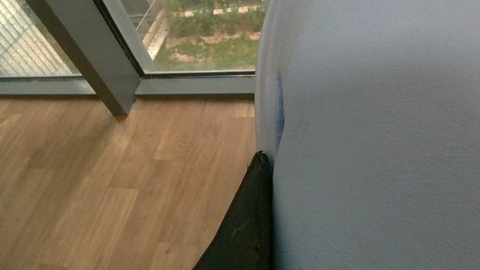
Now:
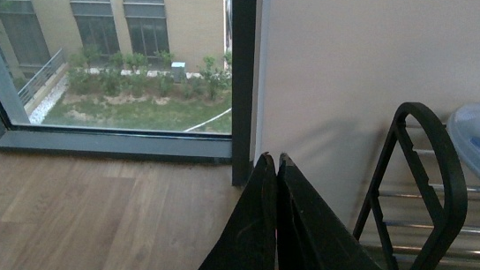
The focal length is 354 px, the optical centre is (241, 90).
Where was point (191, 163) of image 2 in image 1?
hidden
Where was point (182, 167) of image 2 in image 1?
hidden
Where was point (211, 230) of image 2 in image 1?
hidden
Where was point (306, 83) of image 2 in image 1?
hidden
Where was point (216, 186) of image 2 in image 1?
hidden
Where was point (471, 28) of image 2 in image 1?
out of view
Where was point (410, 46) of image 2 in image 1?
out of view
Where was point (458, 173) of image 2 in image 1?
out of view
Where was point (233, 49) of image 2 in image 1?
out of view
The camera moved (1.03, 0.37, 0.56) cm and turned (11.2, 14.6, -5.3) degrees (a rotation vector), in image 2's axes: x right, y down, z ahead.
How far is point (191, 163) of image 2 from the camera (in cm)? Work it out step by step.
Same point in image 1: hidden, so can't triangulate
Depth ≈ 108.1 cm
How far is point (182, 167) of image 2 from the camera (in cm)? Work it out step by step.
Same point in image 1: hidden, so can't triangulate
Depth ≈ 106.8 cm
